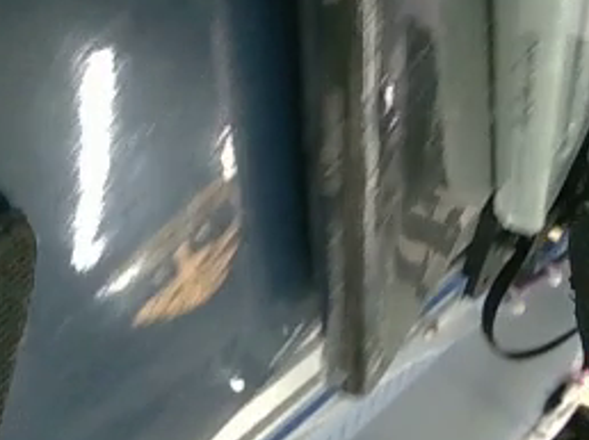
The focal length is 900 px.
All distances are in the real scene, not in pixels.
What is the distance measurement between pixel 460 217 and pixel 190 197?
119mm

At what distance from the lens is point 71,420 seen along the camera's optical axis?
0.671 feet

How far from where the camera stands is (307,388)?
367mm

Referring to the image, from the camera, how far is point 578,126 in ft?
0.950

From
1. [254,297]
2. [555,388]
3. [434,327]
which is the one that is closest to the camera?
[254,297]

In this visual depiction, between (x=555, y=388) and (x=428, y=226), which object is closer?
(x=428, y=226)

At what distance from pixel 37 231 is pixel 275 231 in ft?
0.259

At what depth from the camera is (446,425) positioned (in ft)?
2.048

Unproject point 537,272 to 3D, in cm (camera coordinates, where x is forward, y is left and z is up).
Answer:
(57.4, -15.5, -3.3)

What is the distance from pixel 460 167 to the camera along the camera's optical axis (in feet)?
0.823

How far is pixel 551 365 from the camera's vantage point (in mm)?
840

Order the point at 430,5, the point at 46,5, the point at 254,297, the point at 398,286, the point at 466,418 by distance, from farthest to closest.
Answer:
the point at 466,418
the point at 398,286
the point at 254,297
the point at 430,5
the point at 46,5

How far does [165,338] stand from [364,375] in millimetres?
78

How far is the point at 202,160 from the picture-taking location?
18.3 cm

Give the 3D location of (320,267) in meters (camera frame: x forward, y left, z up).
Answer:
(0.231, -0.007, -0.012)

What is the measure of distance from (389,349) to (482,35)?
11.1 centimetres

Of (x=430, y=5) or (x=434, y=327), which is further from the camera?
(x=434, y=327)

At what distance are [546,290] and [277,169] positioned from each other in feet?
1.430

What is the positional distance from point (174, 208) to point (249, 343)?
0.077 m

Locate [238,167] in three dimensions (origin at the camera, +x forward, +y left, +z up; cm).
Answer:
(19.5, 1.2, 1.2)

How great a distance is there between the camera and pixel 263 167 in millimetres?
203

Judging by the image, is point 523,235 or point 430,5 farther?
point 523,235

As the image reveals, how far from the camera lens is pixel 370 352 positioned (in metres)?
0.263
